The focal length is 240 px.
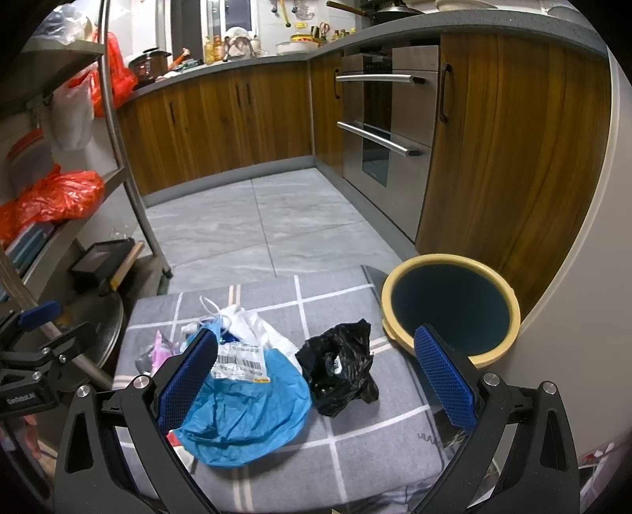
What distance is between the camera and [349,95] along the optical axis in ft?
2.719

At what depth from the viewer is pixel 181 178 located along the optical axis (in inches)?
51.79

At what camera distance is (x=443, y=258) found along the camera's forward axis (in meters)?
0.451

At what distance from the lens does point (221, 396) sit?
23.3 cm

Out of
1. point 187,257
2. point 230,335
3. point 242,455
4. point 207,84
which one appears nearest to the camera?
point 242,455

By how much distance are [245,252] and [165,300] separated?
1.639 ft

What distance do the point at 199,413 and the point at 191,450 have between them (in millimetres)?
50

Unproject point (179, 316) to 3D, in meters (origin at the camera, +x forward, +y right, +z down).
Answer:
(0.406, -0.263, 0.106)

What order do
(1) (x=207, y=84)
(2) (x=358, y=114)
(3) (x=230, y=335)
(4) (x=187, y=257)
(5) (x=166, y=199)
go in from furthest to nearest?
(5) (x=166, y=199), (1) (x=207, y=84), (4) (x=187, y=257), (2) (x=358, y=114), (3) (x=230, y=335)

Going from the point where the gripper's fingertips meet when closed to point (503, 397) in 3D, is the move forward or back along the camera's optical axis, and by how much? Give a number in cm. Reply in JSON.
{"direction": "back", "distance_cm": 7.9}

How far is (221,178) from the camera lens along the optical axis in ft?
4.635

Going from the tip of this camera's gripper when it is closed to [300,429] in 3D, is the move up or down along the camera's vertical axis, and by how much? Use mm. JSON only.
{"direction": "down", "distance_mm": 162}

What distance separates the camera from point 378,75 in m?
0.541

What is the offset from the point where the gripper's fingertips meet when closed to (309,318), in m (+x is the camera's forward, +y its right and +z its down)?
(0.273, -0.014, 0.061)

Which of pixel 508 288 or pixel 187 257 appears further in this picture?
pixel 187 257

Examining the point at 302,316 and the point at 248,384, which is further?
the point at 302,316

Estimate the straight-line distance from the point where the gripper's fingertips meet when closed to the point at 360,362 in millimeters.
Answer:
136

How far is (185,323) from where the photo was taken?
395mm

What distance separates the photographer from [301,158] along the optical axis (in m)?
1.509

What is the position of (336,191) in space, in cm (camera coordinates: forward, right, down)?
(127.9, 10.6, -37.3)

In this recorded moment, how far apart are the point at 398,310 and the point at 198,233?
0.976 meters

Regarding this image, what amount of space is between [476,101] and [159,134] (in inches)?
60.11

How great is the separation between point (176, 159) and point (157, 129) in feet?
0.805

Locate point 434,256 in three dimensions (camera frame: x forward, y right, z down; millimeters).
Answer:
(458, 241, -10)

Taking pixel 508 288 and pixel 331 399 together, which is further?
pixel 508 288

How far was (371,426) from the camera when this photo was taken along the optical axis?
25.6 centimetres

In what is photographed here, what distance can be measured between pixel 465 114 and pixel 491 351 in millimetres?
465
